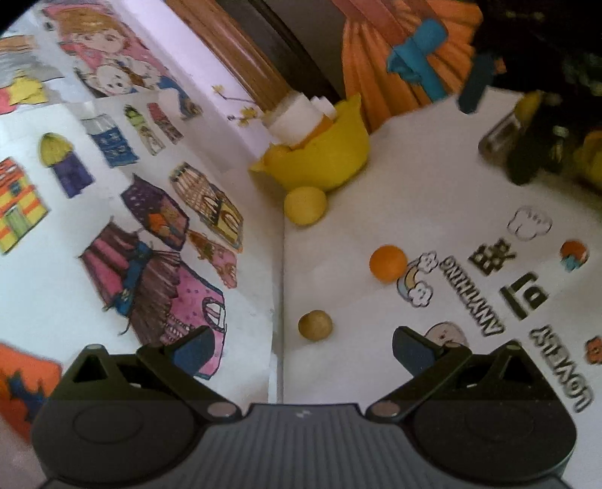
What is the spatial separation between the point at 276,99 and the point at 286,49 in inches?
10.45

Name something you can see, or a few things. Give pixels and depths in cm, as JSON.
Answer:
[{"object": "yellow lemon", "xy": [305, 205], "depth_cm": 37.9}, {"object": "little rainbow-and-cloud sticker", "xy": [412, 281], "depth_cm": 22.5}, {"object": "smooth yellow plastic bowl", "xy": [330, 158], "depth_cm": 38.0}, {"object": "cloud outline sticker", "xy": [529, 222], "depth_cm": 17.9}, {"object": "small round orange", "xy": [388, 263], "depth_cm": 22.8}]

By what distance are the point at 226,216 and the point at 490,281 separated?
256 millimetres

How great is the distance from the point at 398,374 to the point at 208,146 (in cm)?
35.0

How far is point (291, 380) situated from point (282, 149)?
0.35 metres

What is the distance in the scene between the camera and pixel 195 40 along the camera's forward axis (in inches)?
15.53

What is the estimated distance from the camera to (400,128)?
1.515 ft

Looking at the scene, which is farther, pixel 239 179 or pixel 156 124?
pixel 239 179

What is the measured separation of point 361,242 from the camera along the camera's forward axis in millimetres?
305

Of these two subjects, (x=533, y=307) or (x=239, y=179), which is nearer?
(x=533, y=307)

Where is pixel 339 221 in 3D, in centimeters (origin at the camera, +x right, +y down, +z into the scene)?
(4.6, -5.2, 36.4)

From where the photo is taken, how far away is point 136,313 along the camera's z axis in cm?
13.6

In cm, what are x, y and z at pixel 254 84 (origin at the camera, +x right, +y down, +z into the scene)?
(-9.6, -34.4, 45.9)

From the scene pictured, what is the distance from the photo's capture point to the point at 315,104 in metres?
0.44

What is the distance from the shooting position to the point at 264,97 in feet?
1.56

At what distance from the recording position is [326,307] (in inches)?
10.44

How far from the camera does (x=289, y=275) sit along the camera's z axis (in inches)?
13.39
